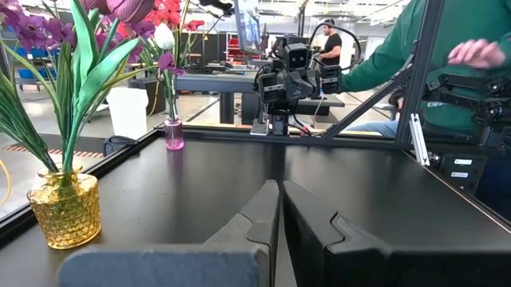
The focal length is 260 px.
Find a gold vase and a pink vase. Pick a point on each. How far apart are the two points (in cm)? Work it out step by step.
Gold vase: pixel (65, 199), depth ≈ 31.1 cm
Pink vase: pixel (174, 139), depth ≈ 67.2 cm
Gap across the image ≈ 8.5 cm
Depth gap = 67.2 − 31.1 = 36.1 cm
Total distance = √(gap across the image² + depth gap²) = √(8.5² + 36.1²) = 37.1 cm
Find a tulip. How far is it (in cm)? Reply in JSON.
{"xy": [164, 35], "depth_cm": 49.8}
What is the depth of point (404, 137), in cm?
74.0
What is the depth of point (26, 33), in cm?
25.9
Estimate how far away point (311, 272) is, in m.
0.068
